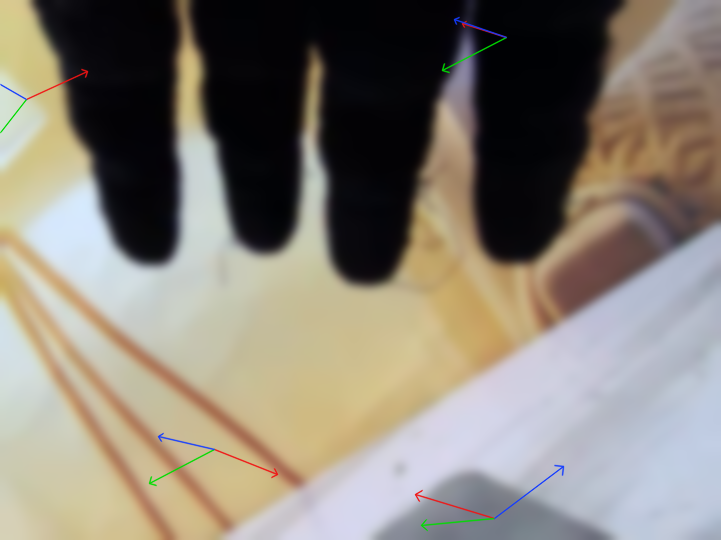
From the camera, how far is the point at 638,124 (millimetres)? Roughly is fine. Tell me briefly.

Roughly 514 mm from the viewpoint.

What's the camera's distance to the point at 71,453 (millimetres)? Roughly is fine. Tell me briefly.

Roughly 577 mm from the viewpoint.

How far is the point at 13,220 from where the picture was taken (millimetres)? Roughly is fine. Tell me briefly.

538 mm from the camera.

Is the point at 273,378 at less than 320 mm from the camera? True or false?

false

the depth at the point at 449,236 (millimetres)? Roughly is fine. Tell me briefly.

Roughly 531 mm from the viewpoint.

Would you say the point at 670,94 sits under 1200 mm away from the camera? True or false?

true

